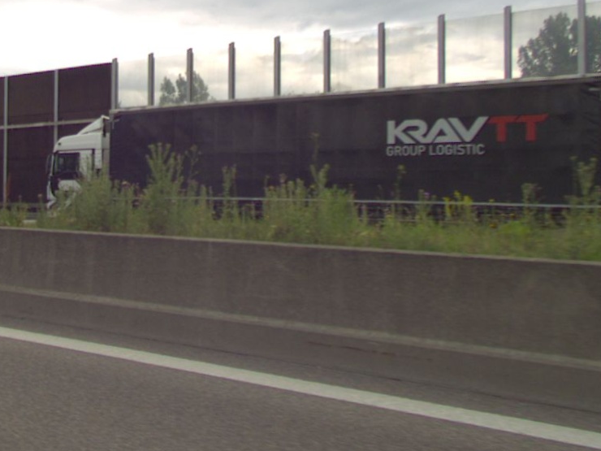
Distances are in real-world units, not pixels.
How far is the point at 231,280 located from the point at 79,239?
6.00 feet

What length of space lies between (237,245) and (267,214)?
216cm

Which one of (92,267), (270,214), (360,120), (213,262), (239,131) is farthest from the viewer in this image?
(239,131)

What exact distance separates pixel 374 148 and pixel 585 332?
49.2ft

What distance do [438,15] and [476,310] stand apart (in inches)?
910

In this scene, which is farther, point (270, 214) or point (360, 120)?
point (360, 120)

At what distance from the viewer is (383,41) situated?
94.6ft

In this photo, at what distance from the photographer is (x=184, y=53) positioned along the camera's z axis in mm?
32332

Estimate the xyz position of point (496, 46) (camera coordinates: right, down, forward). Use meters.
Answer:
(5.94, -5.48, 27.21)

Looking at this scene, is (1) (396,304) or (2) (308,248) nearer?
(1) (396,304)

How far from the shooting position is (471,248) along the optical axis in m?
7.64

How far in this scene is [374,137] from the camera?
20626mm

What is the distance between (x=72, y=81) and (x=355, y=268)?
1230 inches

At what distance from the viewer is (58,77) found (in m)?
35.7

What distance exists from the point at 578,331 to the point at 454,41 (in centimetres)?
2297

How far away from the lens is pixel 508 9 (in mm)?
26825

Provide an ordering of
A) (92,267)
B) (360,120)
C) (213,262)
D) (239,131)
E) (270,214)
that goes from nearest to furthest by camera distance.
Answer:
(213,262), (92,267), (270,214), (360,120), (239,131)

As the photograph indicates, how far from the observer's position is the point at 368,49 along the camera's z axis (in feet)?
96.0

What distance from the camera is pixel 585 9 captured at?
26.1m

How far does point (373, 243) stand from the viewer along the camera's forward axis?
691 cm

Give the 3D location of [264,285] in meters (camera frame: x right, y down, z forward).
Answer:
(-0.31, 0.48, 6.84)

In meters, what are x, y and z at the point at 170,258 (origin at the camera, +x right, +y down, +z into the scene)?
(-1.17, 0.30, 7.34)

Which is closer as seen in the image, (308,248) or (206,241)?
(308,248)
